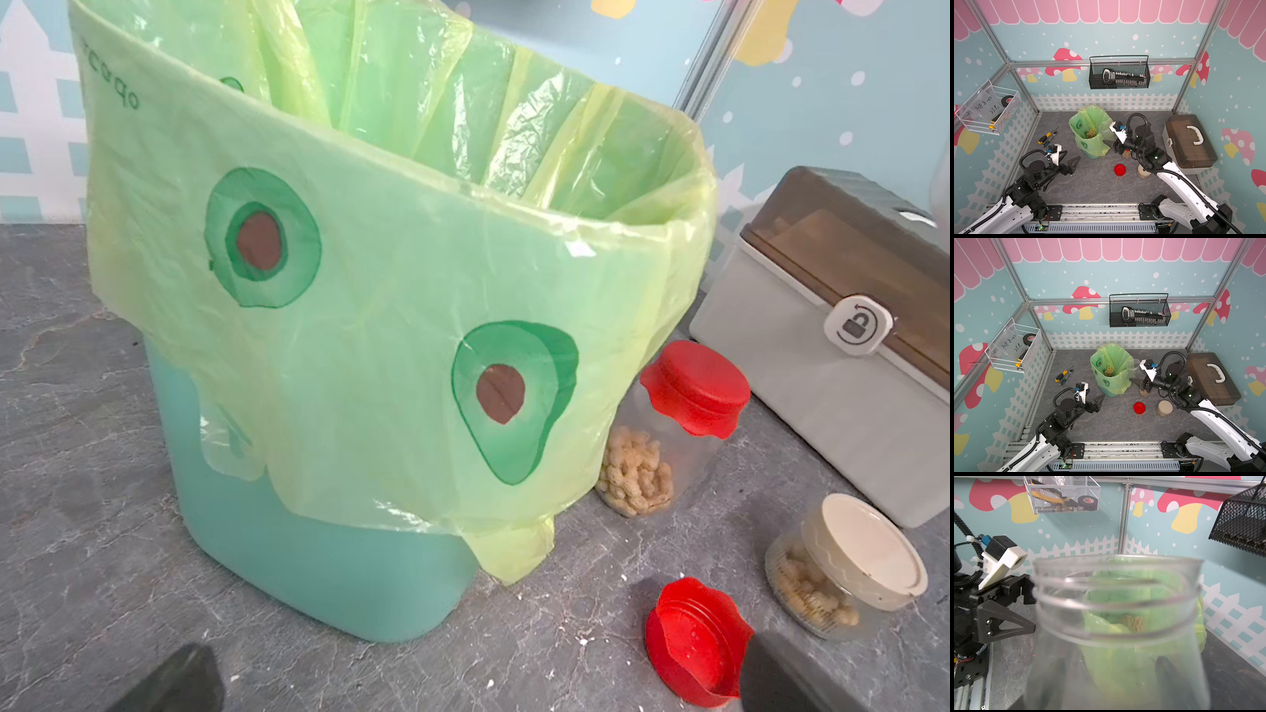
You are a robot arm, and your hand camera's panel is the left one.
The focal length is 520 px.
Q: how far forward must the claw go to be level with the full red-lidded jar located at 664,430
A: 253 millimeters.
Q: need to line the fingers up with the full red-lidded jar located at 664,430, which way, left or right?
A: Right.
